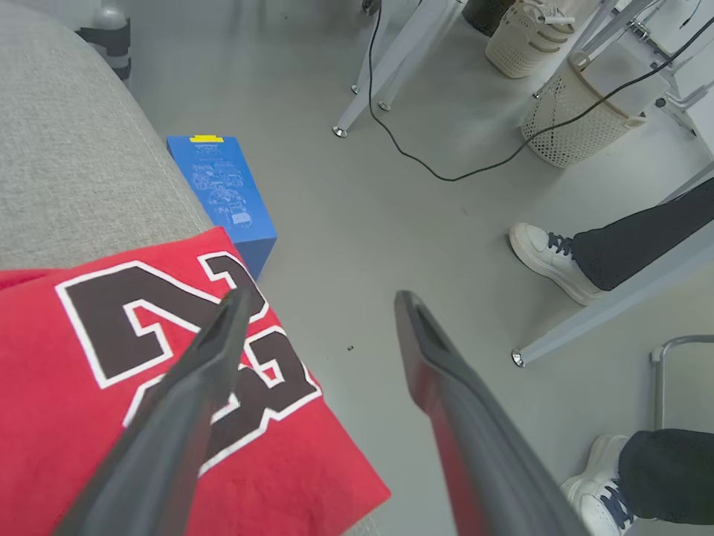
### Is the point at column 10, row 62 more distant from the camera than 44 centimetres? Reply YES or NO.
NO

### Is the point at column 163, row 420 more distant from the camera than 3 centimetres? Reply YES or NO.
YES

### Is the point at column 1, row 433 more distant from the camera than 30 centimetres? Reply YES or NO.
NO

